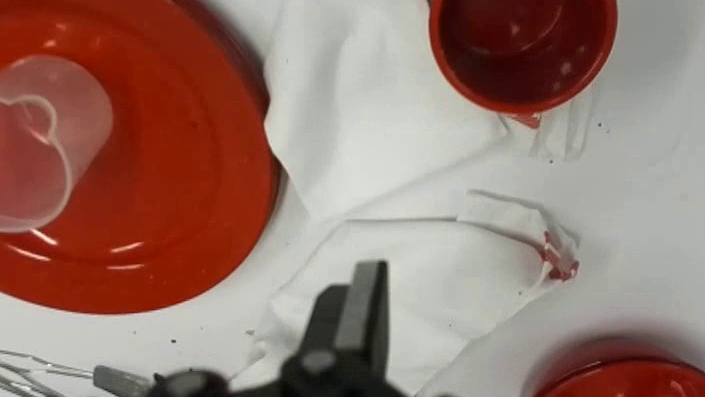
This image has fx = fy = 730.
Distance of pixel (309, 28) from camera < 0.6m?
Yes.

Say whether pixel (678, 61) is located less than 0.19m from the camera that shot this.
No.

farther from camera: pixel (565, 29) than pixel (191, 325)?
No.

